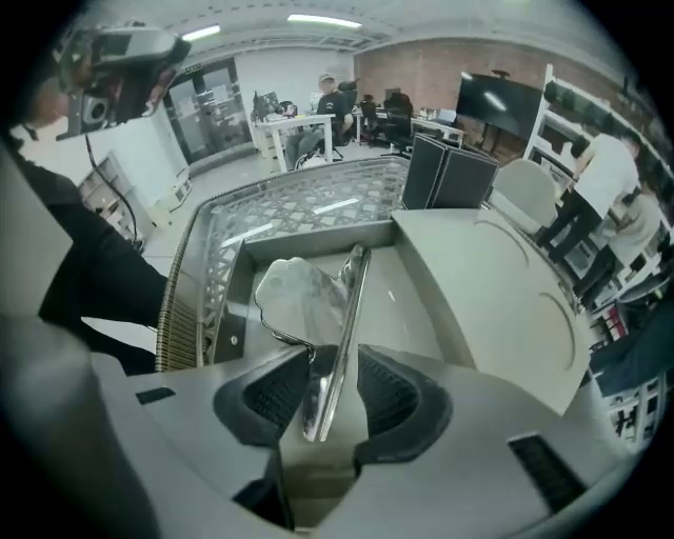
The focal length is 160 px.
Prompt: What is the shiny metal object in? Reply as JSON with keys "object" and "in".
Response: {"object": "shiny metal object", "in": "grey open container"}

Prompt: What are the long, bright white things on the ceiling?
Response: ceiling lights

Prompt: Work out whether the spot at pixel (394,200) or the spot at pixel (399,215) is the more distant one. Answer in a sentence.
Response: Of the pair the spot at pixel (394,200) and the spot at pixel (399,215), the one farther out is the spot at pixel (394,200).

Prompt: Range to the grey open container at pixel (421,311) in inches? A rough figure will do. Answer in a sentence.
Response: The grey open container at pixel (421,311) sits 6 inches from the camera.

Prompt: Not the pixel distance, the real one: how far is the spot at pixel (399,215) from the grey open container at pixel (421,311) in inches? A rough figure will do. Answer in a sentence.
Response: From the spot at pixel (399,215) to the grey open container at pixel (421,311) it is 4 inches.

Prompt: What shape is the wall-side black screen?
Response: rectangular

